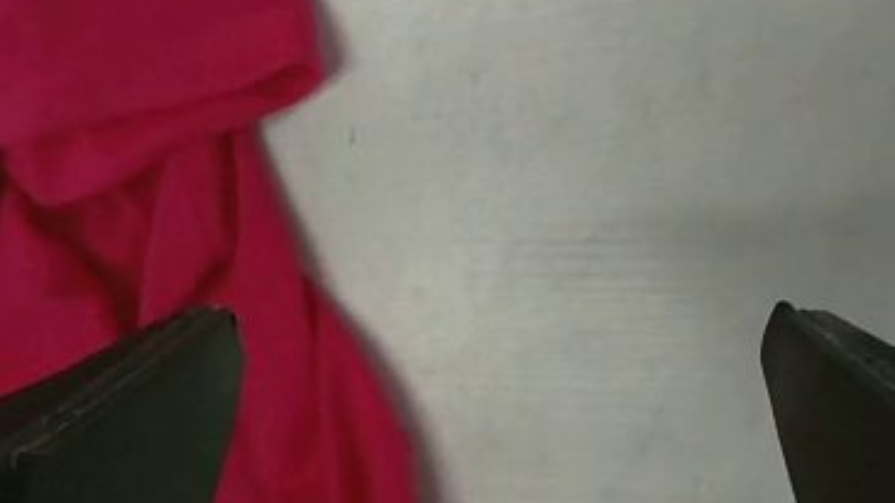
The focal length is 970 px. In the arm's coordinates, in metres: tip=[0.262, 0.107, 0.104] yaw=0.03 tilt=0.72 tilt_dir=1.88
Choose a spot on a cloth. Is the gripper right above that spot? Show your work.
Cloth: at (23, 15)
Where the gripper would land: (588, 194)
Error right in the picture ≈ -0.141 m
Error up in the picture ≈ 0.046 m
Picture right, in the arm's axes = (cos(yaw), sin(yaw)) = (cos(0.03), sin(0.03)) = (1.000, 0.030)
Picture up, in the arm's axes = (-sin(yaw), cos(yaw)) = (-0.030, 1.000)
Move = error right · picture right + error up · picture up = -0.141 · (1.000, 0.030) + 0.046 · (-0.030, 1.000) = (-0.142, 0.042) m
New position = tip + move = (0.262, 0.107) + (-0.142, 0.042) = (0.120, 0.149) m
Distance to move = √((-0.142)² + 0.042²) = 0.148 m
Lined up (within 0.02 m)? 0.148 ≥ 0.02, so no
